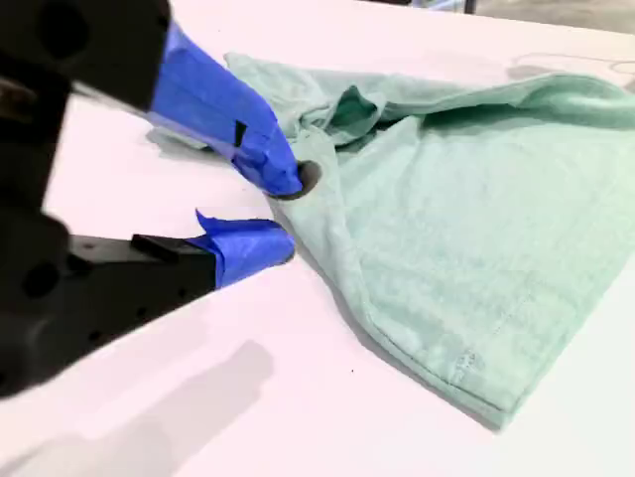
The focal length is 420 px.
(1) The spot at pixel column 616, row 111 is it farther from camera than the spot at pixel column 401, row 366?
1. Yes
2. No
Solution: 1.
(2) What's the camera's distance to the spot at pixel column 494, row 74?
1. 54.9 centimetres
2. 33.0 centimetres
Solution: 2.
(3) I need to know: is the spot at pixel column 555, row 67 nearer the camera than the spot at pixel column 444, row 404 is?
1. Yes
2. No
Solution: 2.
(4) Guess how far the spot at pixel column 417, row 385 is from the lens.
1. 13.7 centimetres
2. 3.1 centimetres
3. 28.7 centimetres
4. 6.5 centimetres
Solution: 1.
(5) Tell me if the spot at pixel column 422, row 386 is beyond 9.5 centimetres from the camera.
1. Yes
2. No
Solution: 1.
